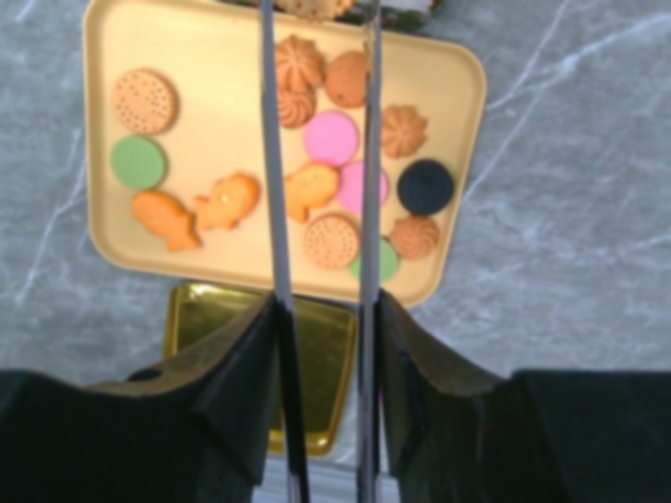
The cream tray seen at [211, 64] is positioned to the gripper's left.
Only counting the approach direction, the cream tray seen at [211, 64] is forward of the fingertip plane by 23.3 cm.
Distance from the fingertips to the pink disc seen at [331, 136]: 21.2 cm.
